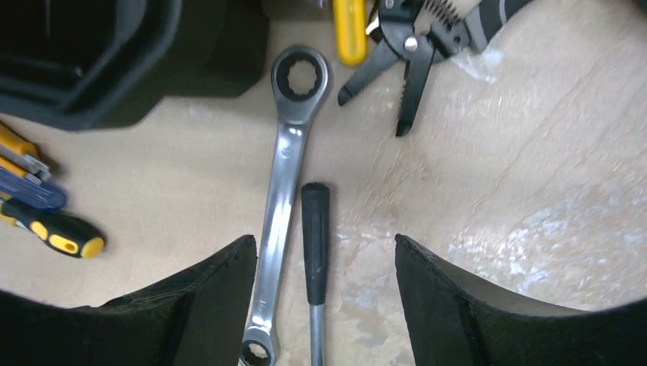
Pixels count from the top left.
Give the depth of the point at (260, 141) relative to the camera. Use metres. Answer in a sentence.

Measured from the camera, the point at (260, 141) is 0.218 metres away.

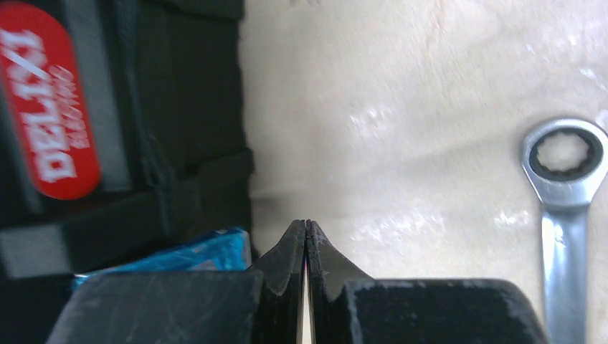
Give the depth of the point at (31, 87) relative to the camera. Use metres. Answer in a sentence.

Measured from the camera, the point at (31, 87) is 0.119 metres away.

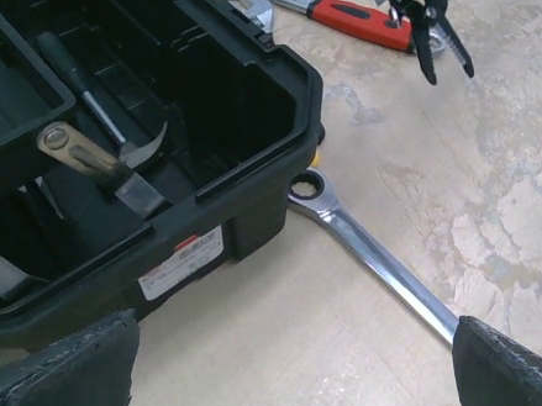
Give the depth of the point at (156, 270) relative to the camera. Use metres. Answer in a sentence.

Measured from the camera, the point at (156, 270) is 0.296 metres away.

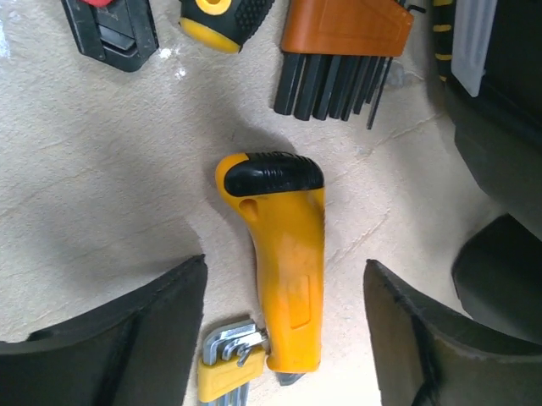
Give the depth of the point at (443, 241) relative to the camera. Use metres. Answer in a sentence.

Measured from the camera, the point at (443, 241) is 0.207 metres away.

